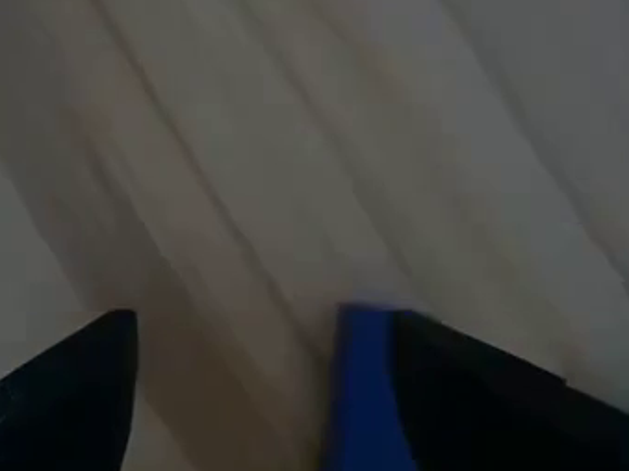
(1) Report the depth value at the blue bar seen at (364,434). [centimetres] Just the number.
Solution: 17.6
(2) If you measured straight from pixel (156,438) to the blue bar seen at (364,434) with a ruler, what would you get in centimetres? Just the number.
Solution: 6.0
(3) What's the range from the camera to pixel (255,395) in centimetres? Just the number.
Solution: 18.0
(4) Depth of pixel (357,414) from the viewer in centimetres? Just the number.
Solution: 17.7
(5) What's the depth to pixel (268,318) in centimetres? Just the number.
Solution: 18.3
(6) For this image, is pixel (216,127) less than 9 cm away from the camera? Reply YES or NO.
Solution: NO
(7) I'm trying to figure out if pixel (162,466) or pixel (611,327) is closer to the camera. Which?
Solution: pixel (162,466)
